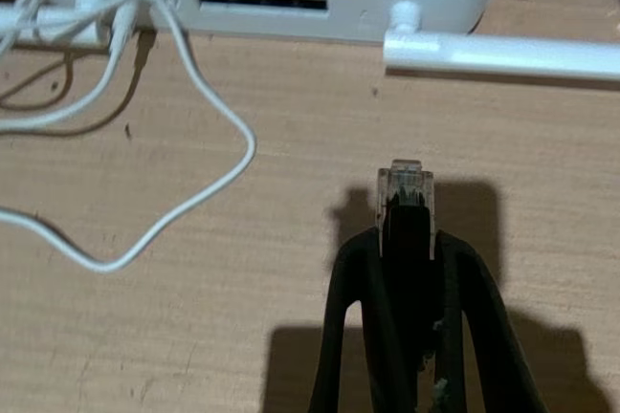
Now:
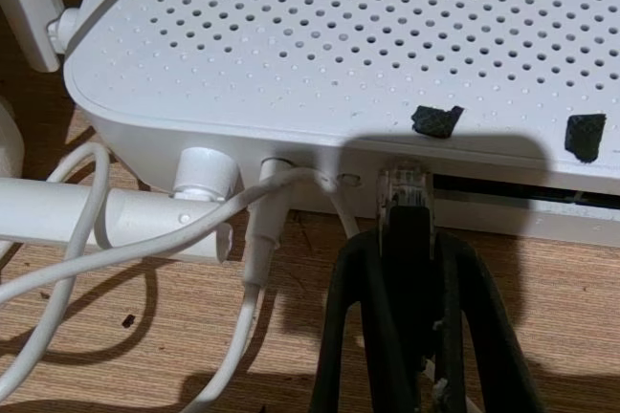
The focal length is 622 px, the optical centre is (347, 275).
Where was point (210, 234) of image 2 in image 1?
[92, 24]
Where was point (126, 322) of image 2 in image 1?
[54, 86]
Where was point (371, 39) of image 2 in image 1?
out of view
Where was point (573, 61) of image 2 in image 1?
out of view
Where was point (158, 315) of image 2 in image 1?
[73, 83]
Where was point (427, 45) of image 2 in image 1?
out of view
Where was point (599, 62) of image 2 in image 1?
out of view
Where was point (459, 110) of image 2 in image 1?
out of view
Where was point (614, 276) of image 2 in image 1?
[329, 55]
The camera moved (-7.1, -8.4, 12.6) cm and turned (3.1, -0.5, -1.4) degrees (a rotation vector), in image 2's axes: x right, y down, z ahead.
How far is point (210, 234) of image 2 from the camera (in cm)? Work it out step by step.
Same point in image 1: (92, 24)
Lens distortion: small
Corrected for the turn = (92, 24) rotated by (-3.1, 0.5, 1.4) degrees = (109, 57)
Disparity in y = 57 - 234 = -177 px
Pixels from centre = 57 - 275 = -218 px
Depth = (focal length * move down - pixels from centre * move ahead) / disparity = (622 * (-8.4) - (-218) * 12.6) / (-177) = (-5224.8 - (-2746.8)) / (-177) = -2478 / (-177) = 14.0 cm
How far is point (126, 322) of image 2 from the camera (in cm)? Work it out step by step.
Same point in image 1: (54, 86)
Lens distortion: small
Corrected for the turn = (54, 86) rotated by (-3.1, 0.5, 1.4) degrees = (69, 116)
Disparity in y = 116 - 322 = -206 px
Pixels from centre = 116 - 275 = -159 px
Depth = (focal length * move down - pixels from centre * move ahead) / disparity = (622 * (-8.4) - (-159) * 12.6) / (-206) = (-5224.8 - (-2003.4)) / (-206) = -3221.4 / (-206) = 15.6 cm
